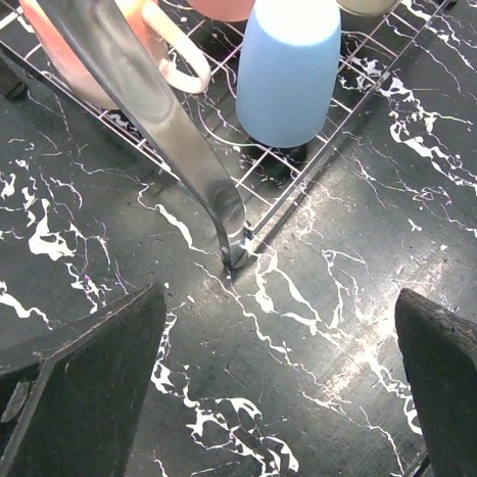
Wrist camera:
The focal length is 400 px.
To bring the blue tumbler toward the mug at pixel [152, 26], should the gripper drag it rightward in the image?
A. no B. yes
-> A
Which way, left or right in the camera's view, would the mug move if kicked on the side turned away from the blue tumbler?
A. left B. right
-> B
